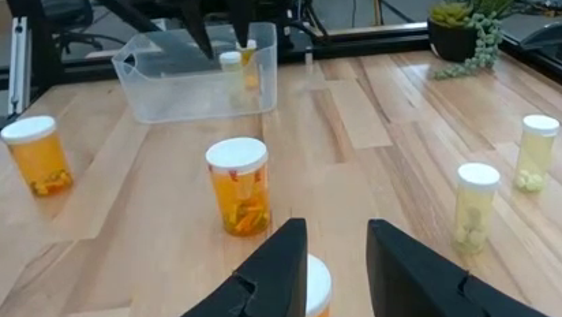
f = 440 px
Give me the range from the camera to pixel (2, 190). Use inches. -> 17.6 in
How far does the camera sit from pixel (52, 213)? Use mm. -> 402 mm
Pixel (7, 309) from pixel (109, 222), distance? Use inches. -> 3.9 in
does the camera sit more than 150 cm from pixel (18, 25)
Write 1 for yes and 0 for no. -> 0
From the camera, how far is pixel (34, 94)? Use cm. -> 67.4 cm
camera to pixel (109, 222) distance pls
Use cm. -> 38.3 cm
